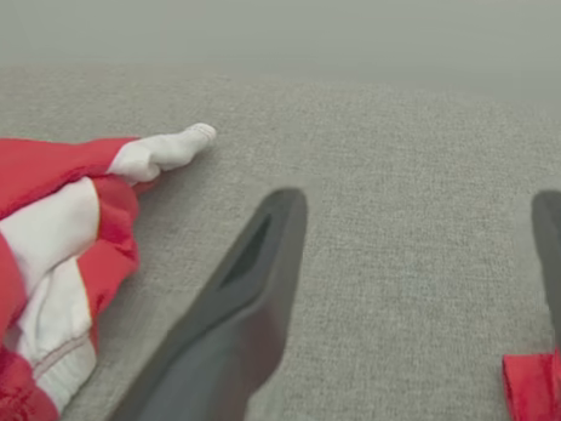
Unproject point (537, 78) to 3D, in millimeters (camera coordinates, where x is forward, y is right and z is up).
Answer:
(631, 290, 152)

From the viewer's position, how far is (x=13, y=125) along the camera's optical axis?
36.2cm

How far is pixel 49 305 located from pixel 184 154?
91 millimetres

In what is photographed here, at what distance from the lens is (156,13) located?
72.4 cm

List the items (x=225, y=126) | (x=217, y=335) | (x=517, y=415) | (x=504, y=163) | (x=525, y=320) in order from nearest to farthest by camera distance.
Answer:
(x=217, y=335) → (x=517, y=415) → (x=525, y=320) → (x=504, y=163) → (x=225, y=126)

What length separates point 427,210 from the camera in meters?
0.266

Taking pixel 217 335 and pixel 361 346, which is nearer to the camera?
pixel 217 335

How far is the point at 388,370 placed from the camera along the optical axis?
0.200m

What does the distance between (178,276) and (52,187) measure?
0.177ft

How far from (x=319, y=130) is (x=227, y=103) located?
66 mm

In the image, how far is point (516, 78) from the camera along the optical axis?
638 millimetres

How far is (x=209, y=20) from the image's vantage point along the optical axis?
0.708 metres

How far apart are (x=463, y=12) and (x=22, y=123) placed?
1.469 ft

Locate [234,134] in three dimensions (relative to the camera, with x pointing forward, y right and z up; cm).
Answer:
(33.6, -2.4, 4.2)

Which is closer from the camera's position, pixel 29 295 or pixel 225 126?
pixel 29 295

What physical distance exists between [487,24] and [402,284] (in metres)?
0.480

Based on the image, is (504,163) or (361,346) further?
(504,163)

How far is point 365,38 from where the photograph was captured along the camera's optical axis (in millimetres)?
665

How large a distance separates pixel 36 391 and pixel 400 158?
18.8cm

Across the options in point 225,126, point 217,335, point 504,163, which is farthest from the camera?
point 225,126

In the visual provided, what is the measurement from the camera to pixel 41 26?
0.778 m

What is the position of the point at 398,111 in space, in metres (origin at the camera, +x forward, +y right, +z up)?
(0.360, 0.071, 0.061)

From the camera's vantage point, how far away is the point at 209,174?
0.302 m
